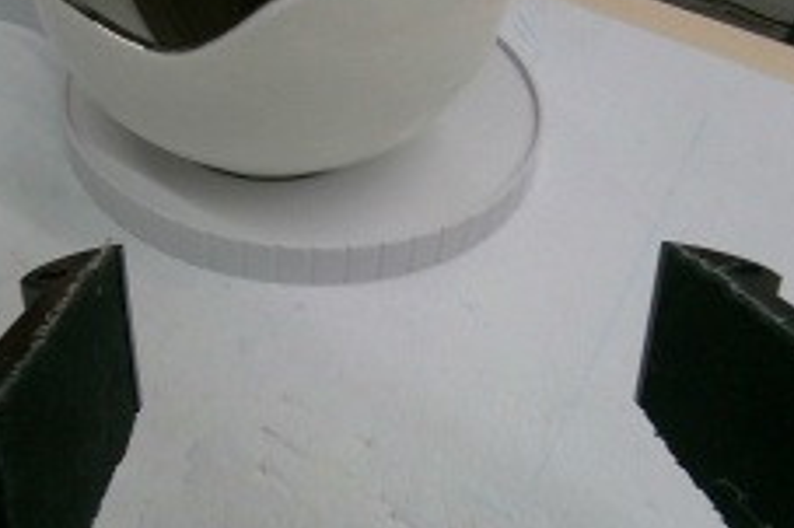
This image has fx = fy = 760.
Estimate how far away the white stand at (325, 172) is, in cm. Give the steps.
Physical size ≈ 14.2 cm
Edge pixels: (94, 195), (532, 152)
Size in pixels = √((532 - 94)² + (195 - 152)²) = 440 px
Distance from the camera = focal length × physical size / size in pixels = 760 × 14.2 / 440 = 24.5 cm
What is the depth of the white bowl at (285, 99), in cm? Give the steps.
Physical size ≈ 11.3 cm
Edge pixels: (57, 47), (491, 47)
Size in pixels = 491 - 57 = 434 px
Distance from the camera = focal length × physical size / size in pixels = 760 × 11.3 / 434 = 19.8 cm
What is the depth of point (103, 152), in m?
0.24
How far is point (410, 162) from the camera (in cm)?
24.4
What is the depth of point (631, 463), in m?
0.19
